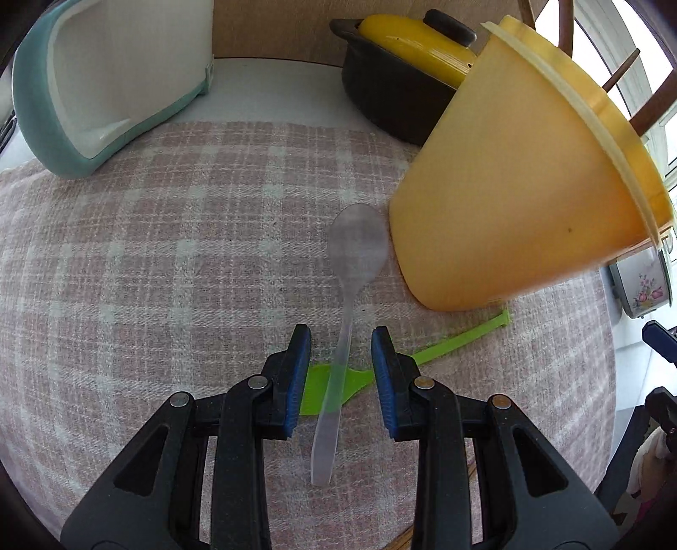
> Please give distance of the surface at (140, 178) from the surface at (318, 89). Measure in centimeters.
My estimate is 18.5 cm.
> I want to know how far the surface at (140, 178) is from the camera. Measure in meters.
Estimated at 0.130 m.
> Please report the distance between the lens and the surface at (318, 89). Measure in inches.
About 8.5 in from the camera.
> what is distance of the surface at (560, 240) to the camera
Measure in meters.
Approximately 0.063 m.
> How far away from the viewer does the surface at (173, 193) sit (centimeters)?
Looks like 13.4 cm.
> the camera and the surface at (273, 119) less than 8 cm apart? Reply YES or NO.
NO.
